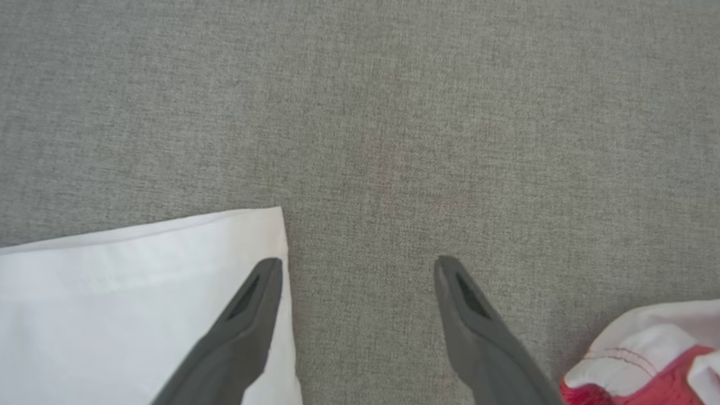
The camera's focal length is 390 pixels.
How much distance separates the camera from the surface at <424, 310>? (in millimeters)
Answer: 138 millimeters.
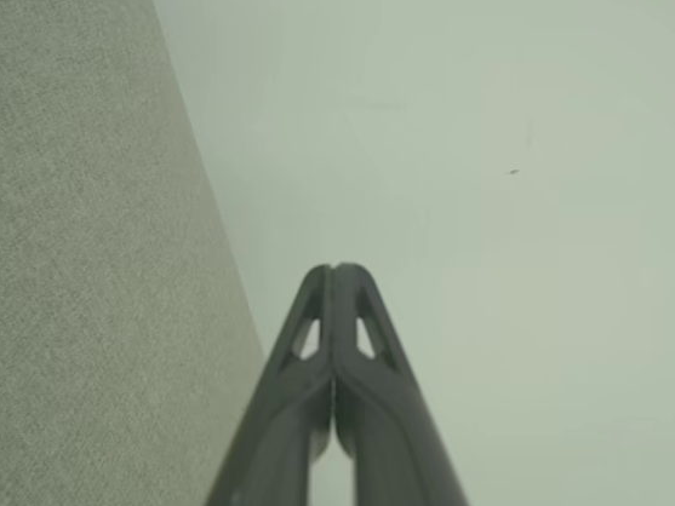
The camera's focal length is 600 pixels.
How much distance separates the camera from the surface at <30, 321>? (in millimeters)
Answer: 171 millimeters.
